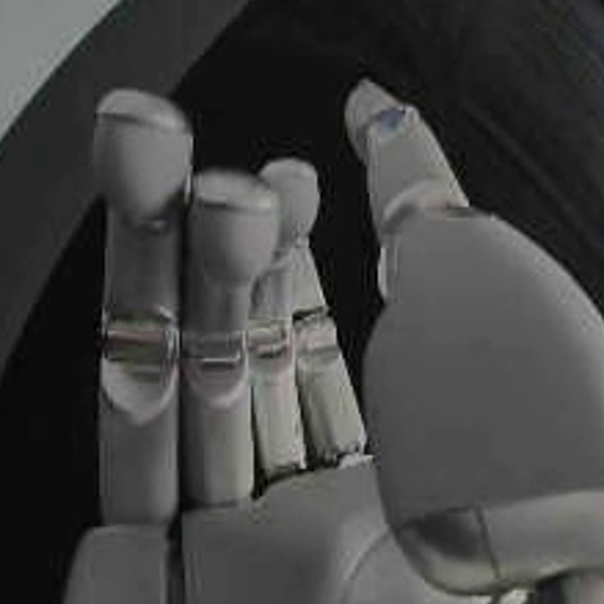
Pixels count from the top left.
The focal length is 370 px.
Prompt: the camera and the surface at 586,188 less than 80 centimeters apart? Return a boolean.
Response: false

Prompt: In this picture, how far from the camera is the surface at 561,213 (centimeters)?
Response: about 93.4 centimeters

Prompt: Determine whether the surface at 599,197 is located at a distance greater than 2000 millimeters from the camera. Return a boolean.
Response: false

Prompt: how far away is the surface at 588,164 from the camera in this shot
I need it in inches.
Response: about 41.7 inches

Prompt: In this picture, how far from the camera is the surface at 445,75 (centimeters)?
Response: about 93.3 centimeters

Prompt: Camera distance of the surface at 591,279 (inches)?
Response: about 35.7 inches

